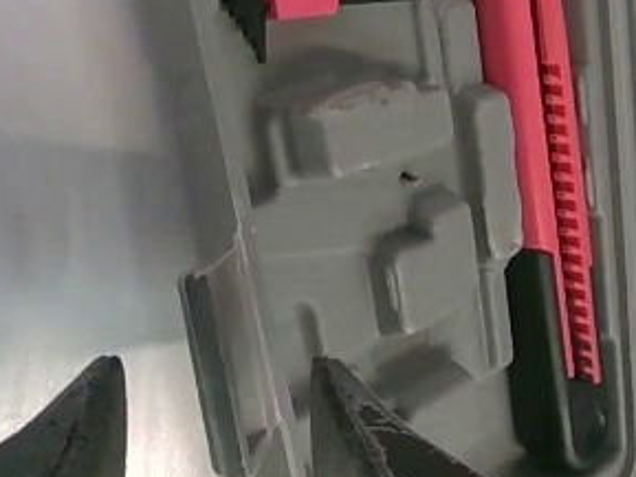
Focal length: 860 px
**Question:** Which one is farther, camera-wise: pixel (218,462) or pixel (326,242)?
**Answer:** pixel (326,242)

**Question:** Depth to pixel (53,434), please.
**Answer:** 10.4 centimeters

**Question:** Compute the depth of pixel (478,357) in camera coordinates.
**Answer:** 22.4 centimeters

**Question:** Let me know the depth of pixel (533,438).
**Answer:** 23.9 centimeters

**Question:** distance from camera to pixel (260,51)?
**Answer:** 17.4 centimeters

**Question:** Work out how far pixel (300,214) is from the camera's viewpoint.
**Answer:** 18.1 centimeters

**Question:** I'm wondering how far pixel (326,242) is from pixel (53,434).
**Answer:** 9.3 centimeters

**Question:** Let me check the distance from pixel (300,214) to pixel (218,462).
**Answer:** 5.7 centimeters

